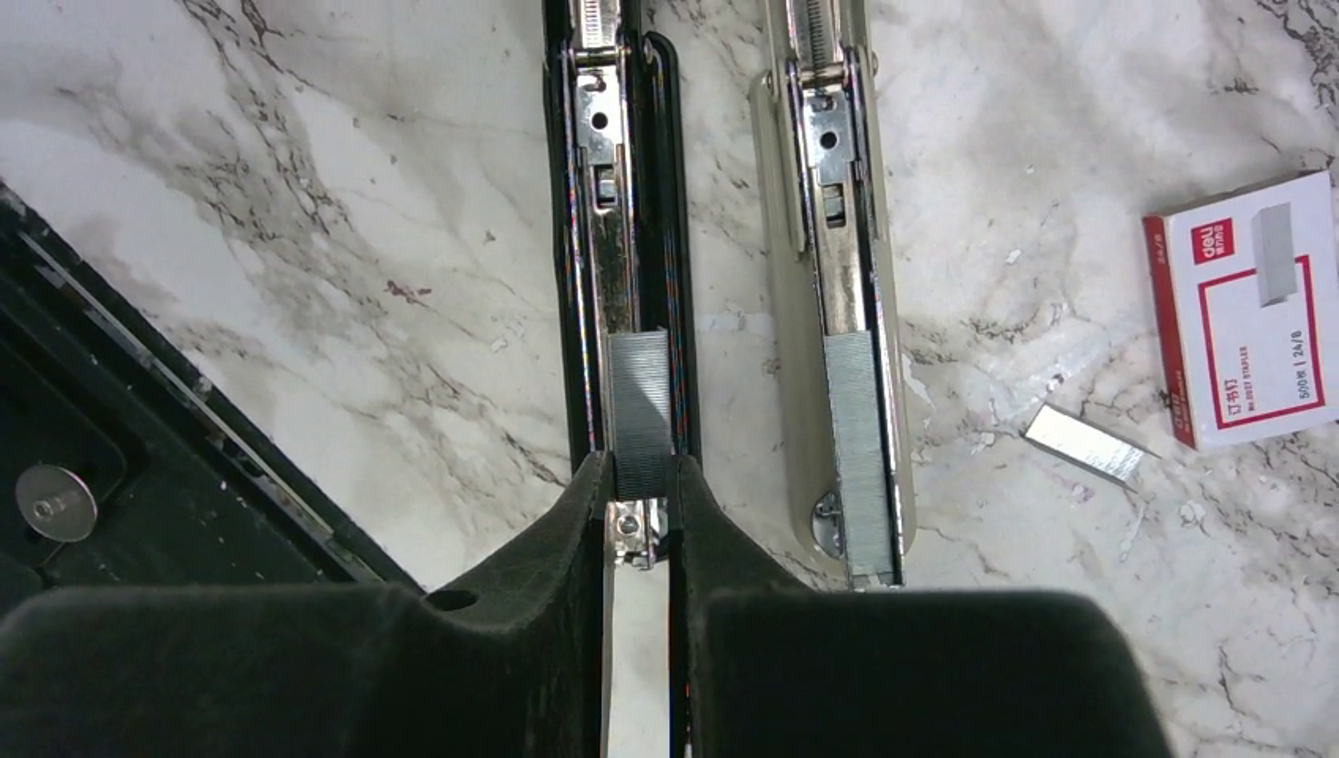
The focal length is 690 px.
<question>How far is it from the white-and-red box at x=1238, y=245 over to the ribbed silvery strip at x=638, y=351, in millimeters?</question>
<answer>about 161 millimeters</answer>
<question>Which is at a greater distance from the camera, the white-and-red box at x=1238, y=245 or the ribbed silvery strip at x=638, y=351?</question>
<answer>the white-and-red box</answer>
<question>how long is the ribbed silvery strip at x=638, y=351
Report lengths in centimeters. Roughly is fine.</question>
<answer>about 4 centimeters</answer>
